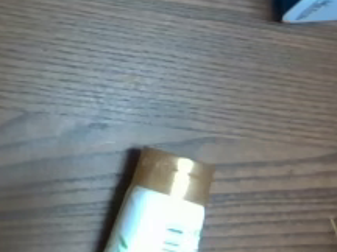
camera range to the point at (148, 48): 14 inches.
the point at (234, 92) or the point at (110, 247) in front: The point at (110, 247).
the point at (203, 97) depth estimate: 14 inches.
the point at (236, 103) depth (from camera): 15 inches.
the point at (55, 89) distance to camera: 13 inches.
